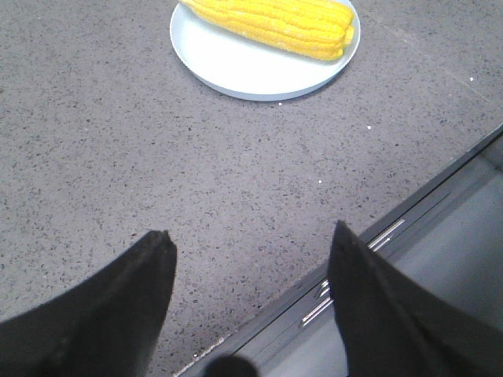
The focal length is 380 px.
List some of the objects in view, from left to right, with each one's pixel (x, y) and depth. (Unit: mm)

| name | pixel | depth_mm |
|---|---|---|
| white plate | [232, 64] | 369 |
| yellow corn cob | [317, 29] | 339 |

